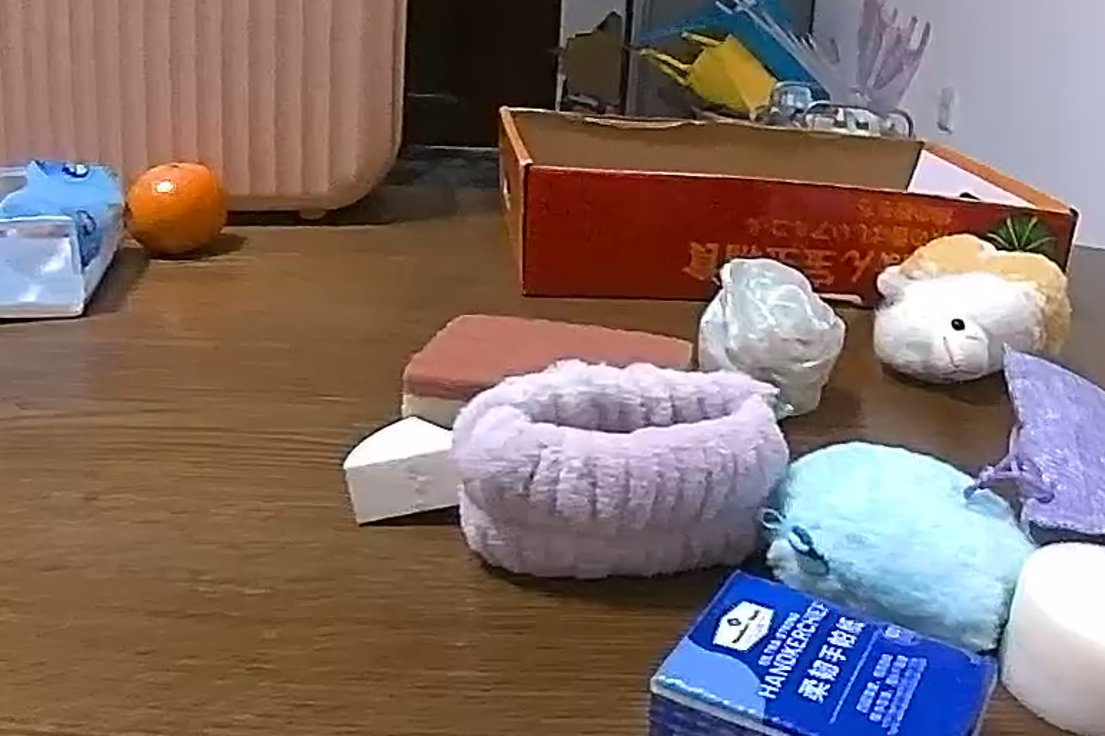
> If the image were rotated a full 360 degrees, which side would the white round sponge be on, left or right?
right
> In the camera image, is it false that the light blue fluffy pouch isn't on the lilac headband's left?
no
> If this image were a map with north pointing down, which of the light blue fluffy pouch or the white round sponge would lie further north?
the white round sponge
> Would turning the camera left reduce the error in centring the blue tissue pack?
no
> If a detector's box slid from the blue tissue pack onto the lilac headband by mistake, did it slide right or left?
left
> If the light blue fluffy pouch were pushed to the right in the image, would it end up nearer the photo's centre?
no
